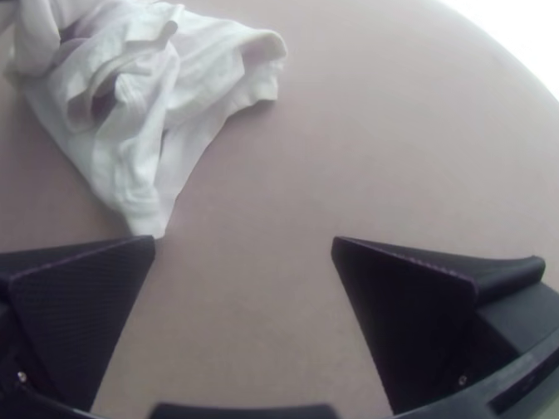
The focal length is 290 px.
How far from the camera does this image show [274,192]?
0.719 ft

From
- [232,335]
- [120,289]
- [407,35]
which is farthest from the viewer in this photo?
[407,35]

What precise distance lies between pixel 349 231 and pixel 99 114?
0.227m

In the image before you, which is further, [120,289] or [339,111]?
[339,111]

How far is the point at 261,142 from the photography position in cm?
22.5

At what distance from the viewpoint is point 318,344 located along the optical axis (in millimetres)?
202

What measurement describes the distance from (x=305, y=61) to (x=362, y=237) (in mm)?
161

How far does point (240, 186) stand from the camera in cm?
22.1

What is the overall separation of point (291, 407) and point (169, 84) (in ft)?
0.907

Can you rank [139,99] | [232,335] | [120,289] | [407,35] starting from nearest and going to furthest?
[120,289] → [139,99] → [232,335] → [407,35]

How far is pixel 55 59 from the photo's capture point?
0.173m

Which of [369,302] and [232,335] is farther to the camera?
[232,335]

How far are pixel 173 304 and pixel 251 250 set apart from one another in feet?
0.257

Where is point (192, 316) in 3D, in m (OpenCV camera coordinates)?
(-0.066, 0.087, 0.208)

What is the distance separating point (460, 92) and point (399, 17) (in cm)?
10.5

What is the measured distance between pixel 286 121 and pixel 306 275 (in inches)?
4.86

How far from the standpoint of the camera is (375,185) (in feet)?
0.710

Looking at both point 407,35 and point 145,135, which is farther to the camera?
point 407,35

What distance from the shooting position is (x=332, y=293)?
20.7 cm

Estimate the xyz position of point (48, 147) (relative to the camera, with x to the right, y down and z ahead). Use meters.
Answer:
(-0.255, -0.061, 0.235)

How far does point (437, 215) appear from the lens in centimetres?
21.1

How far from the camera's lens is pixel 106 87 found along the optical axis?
0.181 meters

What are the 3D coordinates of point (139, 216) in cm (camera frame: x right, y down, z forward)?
(-10.6, 0.7, 20.0)
